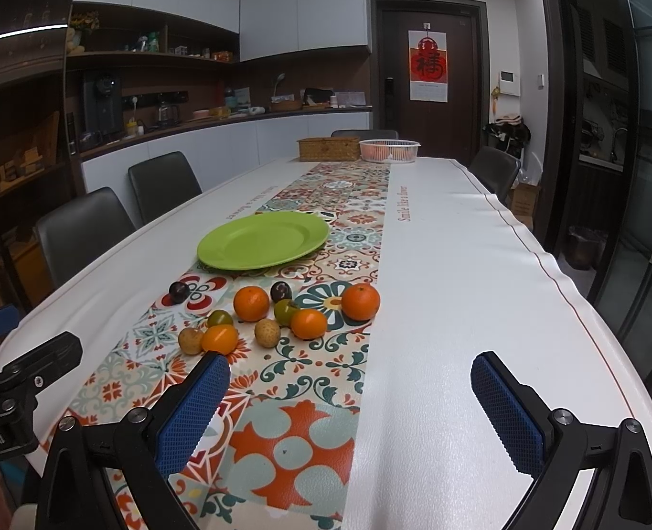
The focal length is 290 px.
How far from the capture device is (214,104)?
2142 mm

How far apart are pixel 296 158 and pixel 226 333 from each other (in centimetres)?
121.1

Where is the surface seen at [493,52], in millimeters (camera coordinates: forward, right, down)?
(1631, 1309, -1735)

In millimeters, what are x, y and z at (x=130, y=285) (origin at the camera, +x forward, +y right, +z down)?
(403, -320, 32)

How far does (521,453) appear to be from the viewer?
56mm

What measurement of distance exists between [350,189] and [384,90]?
6.388 feet

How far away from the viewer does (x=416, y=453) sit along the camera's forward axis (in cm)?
16.9

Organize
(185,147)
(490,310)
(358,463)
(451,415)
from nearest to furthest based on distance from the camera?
(358,463), (451,415), (490,310), (185,147)

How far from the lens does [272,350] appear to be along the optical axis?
10.85 inches

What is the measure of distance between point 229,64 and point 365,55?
1091 millimetres

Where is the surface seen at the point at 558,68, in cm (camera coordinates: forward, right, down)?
(110.4, 143.5, -126.7)

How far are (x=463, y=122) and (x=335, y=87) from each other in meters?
1.139

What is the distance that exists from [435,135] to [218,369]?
266.0 cm

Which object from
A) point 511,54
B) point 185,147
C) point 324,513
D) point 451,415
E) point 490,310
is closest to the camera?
point 324,513

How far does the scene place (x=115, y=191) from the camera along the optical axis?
974mm

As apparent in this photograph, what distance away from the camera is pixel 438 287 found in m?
0.346

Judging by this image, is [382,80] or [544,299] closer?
[544,299]

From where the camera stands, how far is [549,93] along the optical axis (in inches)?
49.45

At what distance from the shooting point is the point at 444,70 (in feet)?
6.462

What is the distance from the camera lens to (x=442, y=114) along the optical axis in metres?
2.170

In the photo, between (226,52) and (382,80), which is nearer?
(226,52)

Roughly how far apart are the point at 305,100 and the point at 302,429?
2.415 m
